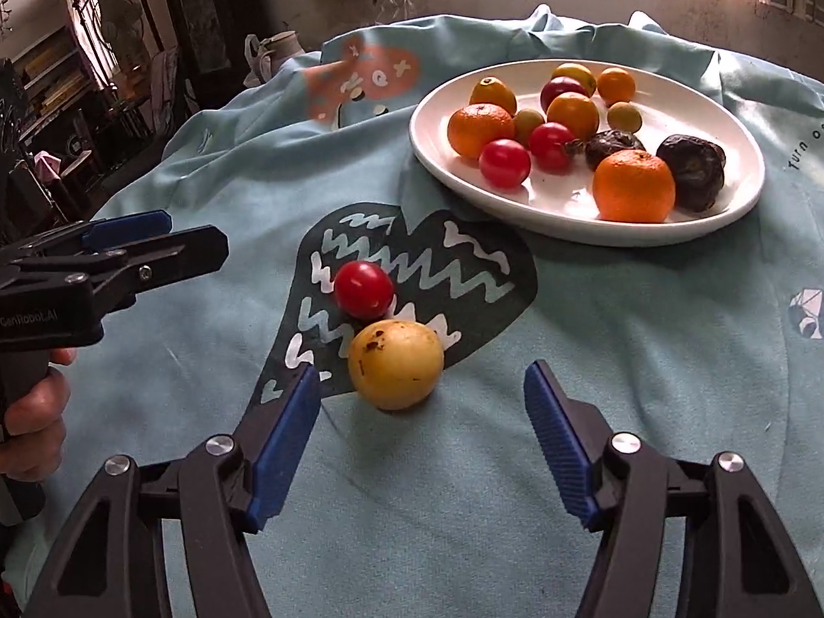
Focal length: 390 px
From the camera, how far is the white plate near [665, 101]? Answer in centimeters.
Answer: 26.8 centimeters
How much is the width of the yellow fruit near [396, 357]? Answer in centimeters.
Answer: 3.7 centimeters
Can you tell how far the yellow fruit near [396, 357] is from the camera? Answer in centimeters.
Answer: 13.6 centimeters
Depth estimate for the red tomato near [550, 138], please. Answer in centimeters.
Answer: 22.1 centimeters
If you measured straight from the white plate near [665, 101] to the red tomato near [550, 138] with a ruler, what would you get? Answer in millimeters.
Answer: 157 millimeters
